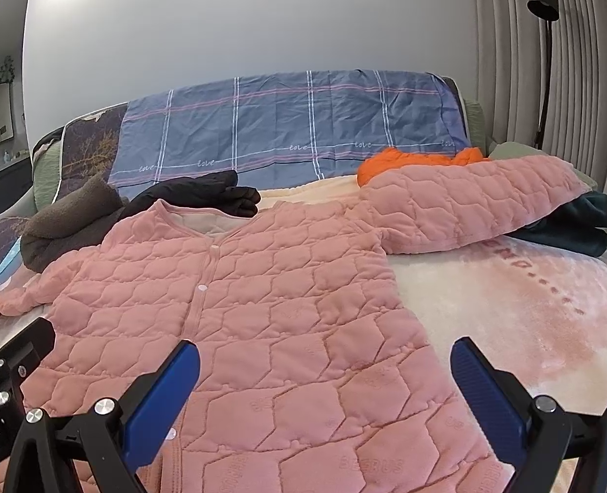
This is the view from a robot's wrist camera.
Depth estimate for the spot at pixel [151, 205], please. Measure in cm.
approx. 50.1 cm

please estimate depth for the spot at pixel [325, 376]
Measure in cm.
approx. 22.1 cm

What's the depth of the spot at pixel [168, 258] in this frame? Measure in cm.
approx. 40.9 cm

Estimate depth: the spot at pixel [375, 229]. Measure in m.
approx. 0.382 m

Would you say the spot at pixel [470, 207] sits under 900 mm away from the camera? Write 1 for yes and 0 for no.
1

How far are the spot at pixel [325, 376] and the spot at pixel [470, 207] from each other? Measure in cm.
approx. 30.4 cm

